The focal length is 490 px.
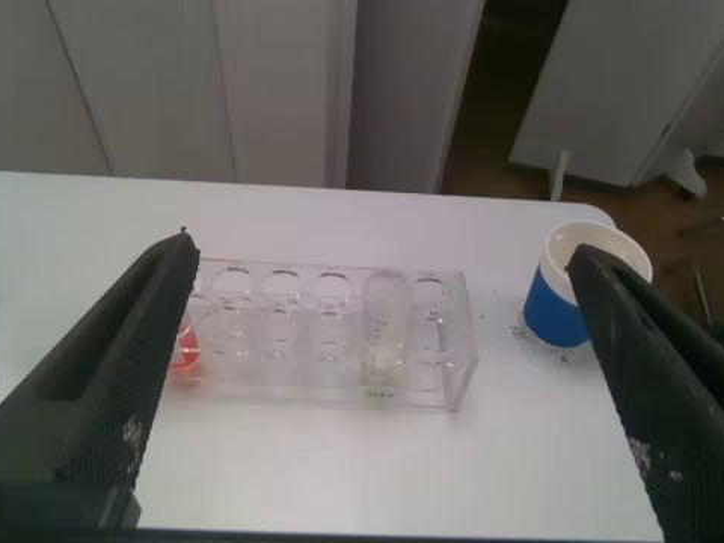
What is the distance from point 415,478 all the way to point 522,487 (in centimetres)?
7.5

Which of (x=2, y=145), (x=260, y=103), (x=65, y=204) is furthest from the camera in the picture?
(x=2, y=145)

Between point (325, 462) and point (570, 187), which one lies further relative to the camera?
point (570, 187)

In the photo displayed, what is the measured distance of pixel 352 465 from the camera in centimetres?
34.2

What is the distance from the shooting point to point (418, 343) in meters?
0.342

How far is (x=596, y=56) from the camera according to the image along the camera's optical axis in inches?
53.62

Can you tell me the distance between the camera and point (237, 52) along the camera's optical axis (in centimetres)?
109.9

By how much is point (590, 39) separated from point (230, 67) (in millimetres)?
953

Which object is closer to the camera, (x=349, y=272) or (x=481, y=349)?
(x=349, y=272)

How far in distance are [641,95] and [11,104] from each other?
66.80 inches

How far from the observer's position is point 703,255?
59.38 inches

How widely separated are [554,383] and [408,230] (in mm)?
197

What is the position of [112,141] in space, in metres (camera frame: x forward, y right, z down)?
(1.417, -0.739, -0.386)

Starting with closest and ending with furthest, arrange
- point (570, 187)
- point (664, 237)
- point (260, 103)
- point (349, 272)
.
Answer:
point (349, 272), point (260, 103), point (664, 237), point (570, 187)

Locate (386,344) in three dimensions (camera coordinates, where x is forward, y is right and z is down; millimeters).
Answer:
(334, 17, 50)

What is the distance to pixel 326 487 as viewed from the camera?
1.084 ft

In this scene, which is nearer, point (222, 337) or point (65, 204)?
point (222, 337)

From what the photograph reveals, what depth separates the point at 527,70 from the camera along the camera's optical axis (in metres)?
2.168

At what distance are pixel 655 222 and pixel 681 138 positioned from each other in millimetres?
261

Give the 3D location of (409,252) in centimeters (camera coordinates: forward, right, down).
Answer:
(47.8, 4.5, -1.8)

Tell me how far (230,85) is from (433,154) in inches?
21.13

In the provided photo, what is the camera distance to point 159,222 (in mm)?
476

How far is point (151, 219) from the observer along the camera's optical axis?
1.569 ft
